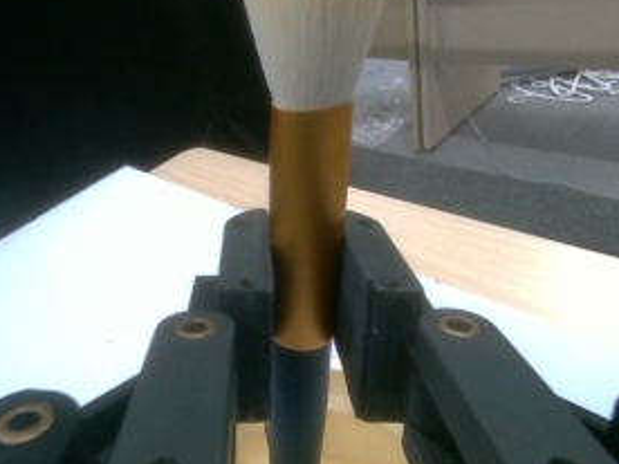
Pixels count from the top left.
the spot at <72, 81> vs the brush at <308, 227> nearer camera - the brush at <308, 227>
additional distance the spot at <37, 169> beyond the spot at <303, 375> - 32 inches
distance from the brush at <308, 227> to the spot at <72, 81> - 42 inches
the spot at <557, 232> distance to camera - 60 inches
lens-to-spot at <617, 128> distance - 68 inches
the spot at <37, 169> / the spot at <303, 375> distance - 39 inches
the spot at <568, 368> distance from the spot at <557, 232> - 55 inches
distance from camera to the spot at <460, 90> - 70 inches
